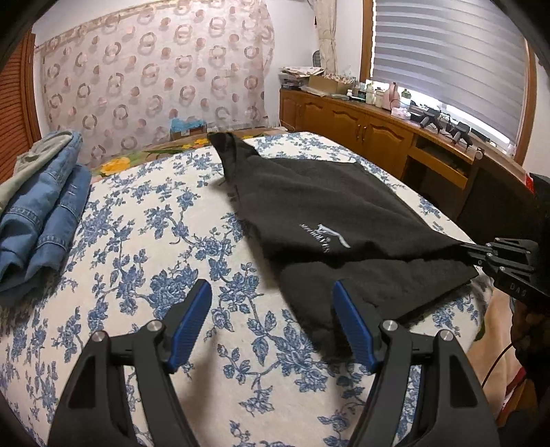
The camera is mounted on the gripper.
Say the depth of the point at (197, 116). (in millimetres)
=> 1724 mm
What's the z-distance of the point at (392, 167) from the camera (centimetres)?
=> 116.3 cm
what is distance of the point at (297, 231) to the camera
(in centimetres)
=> 16.5 cm
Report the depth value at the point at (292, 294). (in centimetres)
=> 14.8 cm
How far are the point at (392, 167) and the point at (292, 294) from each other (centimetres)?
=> 133.7 cm
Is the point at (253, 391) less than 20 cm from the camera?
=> Yes
